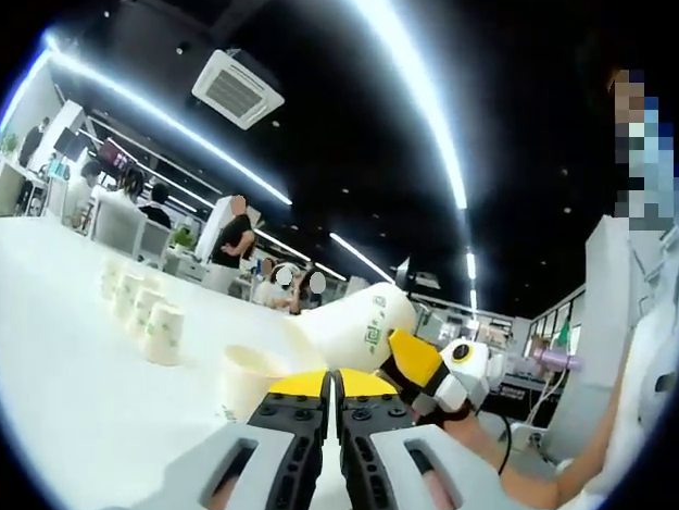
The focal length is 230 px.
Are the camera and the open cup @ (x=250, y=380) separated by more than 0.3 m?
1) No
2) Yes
1

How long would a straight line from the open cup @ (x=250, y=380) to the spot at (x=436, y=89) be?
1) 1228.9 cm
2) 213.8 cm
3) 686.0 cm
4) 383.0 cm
2

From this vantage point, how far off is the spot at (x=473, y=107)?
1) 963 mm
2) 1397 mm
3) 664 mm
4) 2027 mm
2

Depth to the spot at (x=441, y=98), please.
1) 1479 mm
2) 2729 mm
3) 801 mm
1

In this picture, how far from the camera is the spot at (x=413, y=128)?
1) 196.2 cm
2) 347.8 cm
1

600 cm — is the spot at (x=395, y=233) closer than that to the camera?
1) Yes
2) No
1

